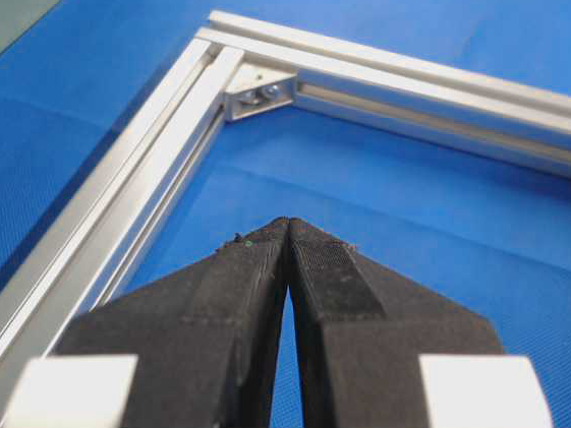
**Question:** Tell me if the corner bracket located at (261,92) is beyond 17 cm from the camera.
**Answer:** Yes

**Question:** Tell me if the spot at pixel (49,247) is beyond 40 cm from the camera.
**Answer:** No

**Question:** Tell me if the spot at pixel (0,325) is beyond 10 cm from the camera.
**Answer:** Yes

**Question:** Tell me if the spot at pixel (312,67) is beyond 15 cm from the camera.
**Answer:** Yes

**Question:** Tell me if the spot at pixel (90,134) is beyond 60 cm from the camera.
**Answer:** No

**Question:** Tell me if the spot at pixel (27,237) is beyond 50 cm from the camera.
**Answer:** No

